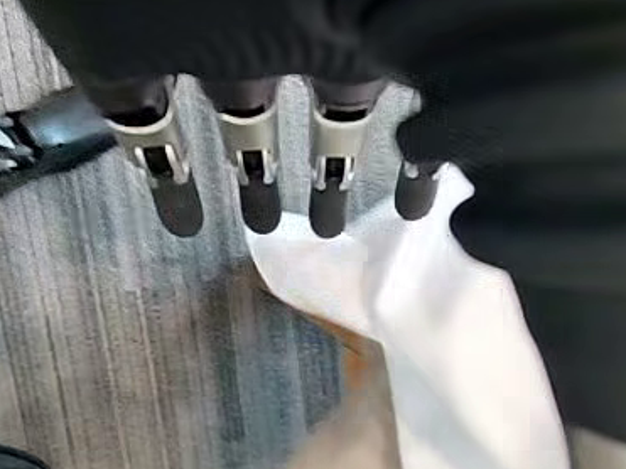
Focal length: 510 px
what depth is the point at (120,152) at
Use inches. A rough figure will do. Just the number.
21
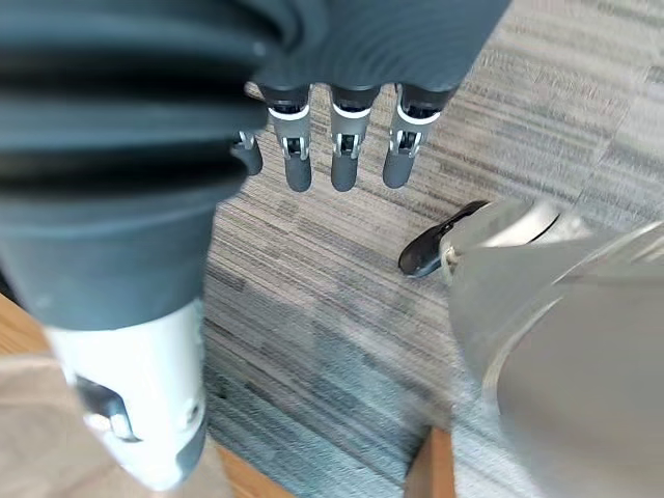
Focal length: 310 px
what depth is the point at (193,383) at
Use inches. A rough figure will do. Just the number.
3
